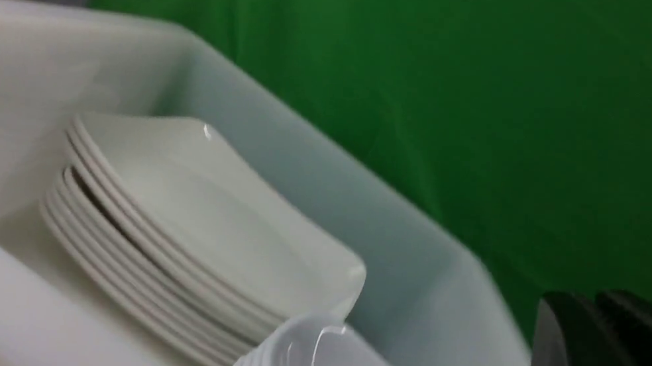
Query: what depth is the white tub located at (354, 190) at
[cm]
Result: About 62.5 cm from the camera.
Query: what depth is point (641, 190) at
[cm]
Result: About 62.9 cm from the camera.
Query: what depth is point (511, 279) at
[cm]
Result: About 71.3 cm from the camera.
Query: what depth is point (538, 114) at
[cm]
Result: About 63.3 cm from the camera.
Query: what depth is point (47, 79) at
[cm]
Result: About 38.1 cm from the camera.
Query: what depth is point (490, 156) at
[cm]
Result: About 66.0 cm from the camera.
